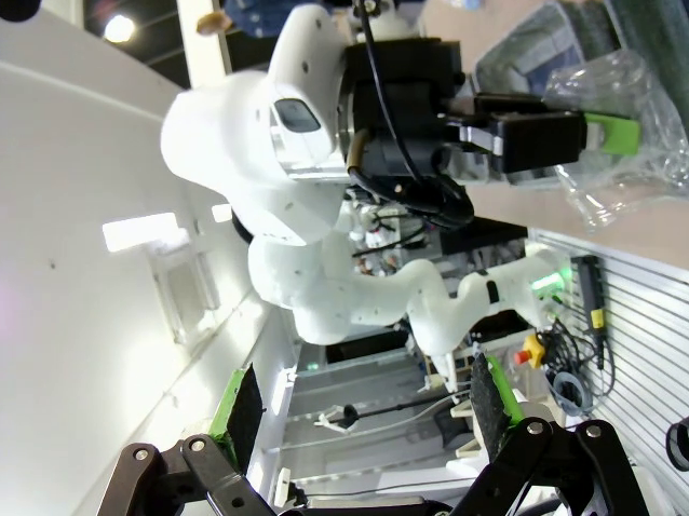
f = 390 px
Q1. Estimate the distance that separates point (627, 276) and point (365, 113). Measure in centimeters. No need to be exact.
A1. ~67 centimeters

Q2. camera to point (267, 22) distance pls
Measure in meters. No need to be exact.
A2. ~2.32 meters

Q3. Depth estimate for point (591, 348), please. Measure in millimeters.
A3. ~772 millimeters

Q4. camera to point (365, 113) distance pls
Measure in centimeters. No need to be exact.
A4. ~22 centimeters

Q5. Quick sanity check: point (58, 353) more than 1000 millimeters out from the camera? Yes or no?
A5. yes

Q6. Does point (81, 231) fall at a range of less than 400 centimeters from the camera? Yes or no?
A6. yes

